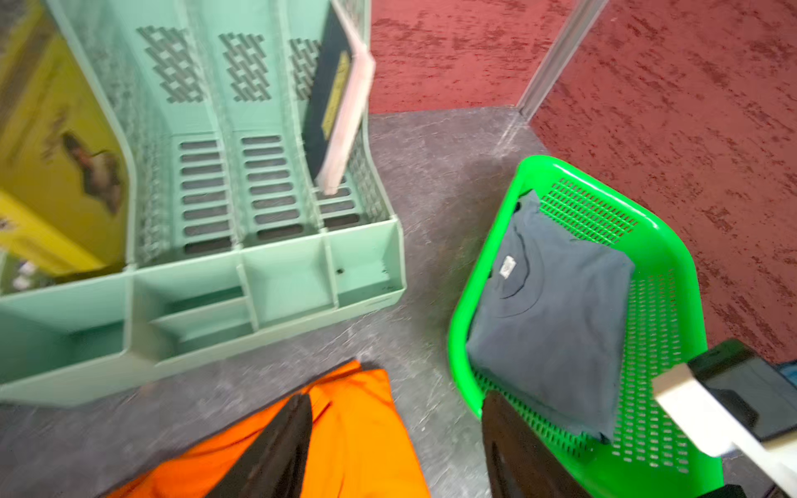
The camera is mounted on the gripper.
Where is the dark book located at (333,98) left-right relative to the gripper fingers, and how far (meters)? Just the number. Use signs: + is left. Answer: +0.074
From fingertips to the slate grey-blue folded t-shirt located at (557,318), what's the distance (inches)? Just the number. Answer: 14.3
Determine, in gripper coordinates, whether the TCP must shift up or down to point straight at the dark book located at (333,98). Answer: up
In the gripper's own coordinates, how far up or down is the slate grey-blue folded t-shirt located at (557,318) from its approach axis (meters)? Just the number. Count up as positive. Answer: -0.165
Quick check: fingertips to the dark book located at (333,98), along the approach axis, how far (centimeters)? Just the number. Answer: 31.1
